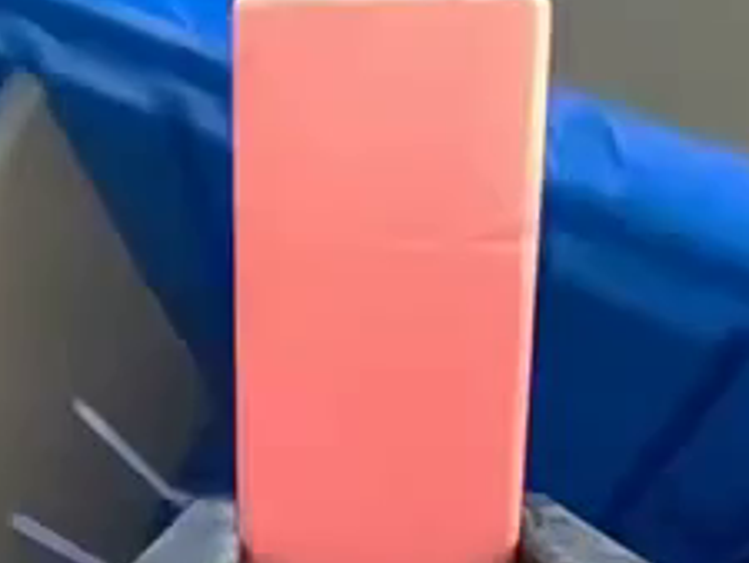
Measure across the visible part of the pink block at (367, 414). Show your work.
Actual size: about 2.6 cm
Endpoints: (238, 414), (527, 414)
Apparent size = 527 - 238 = 289 px
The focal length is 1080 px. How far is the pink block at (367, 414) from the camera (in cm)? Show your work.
Distance = focal length * actual size / apparent size = 1080 * 2.6 / 289 = 9.7 cm
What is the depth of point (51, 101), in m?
0.192
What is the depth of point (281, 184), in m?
0.093
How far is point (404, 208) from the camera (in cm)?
9.2
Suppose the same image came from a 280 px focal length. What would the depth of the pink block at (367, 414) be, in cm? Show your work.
Distance = focal length * actual size / apparent size = 280 * 2.6 / 289 = 2.5 cm
